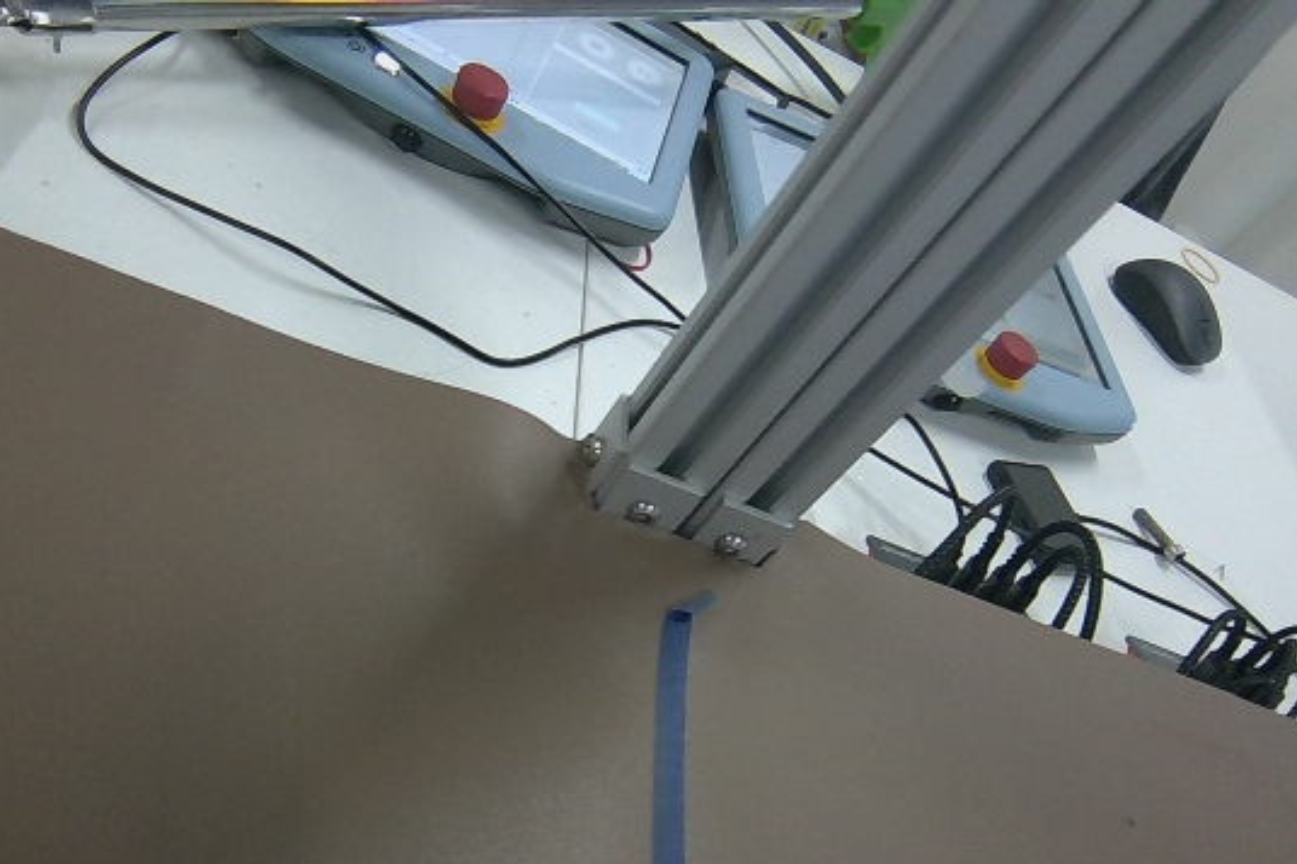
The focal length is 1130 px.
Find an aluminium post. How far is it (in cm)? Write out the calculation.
Position in the image: (925, 269)
Opposite edges: (830, 132), (1008, 309)
Size in the image = sqrt((1008 - 830)^2 + (309 - 132)^2) = 251 px
True size ≈ 6.5 cm
Distance from the camera = focal length * true size / size in the image = 1130 * 6.5 / 251 = 29.3 cm
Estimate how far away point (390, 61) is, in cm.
59.2
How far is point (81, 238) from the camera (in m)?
0.48
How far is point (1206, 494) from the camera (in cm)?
76.5
